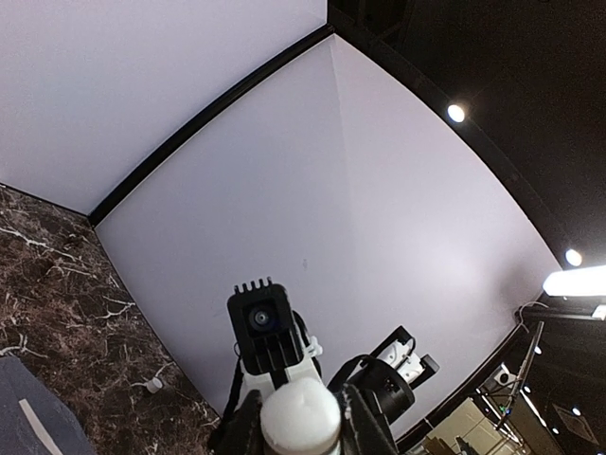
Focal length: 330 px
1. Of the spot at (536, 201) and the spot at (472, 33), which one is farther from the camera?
The spot at (536, 201)
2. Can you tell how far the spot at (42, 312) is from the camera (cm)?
Roughly 41.3 cm
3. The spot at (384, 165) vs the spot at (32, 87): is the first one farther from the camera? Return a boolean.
True
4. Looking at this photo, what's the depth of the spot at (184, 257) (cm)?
Roughly 82.2 cm
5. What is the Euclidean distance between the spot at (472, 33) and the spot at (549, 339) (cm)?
Roughly 368.6 cm
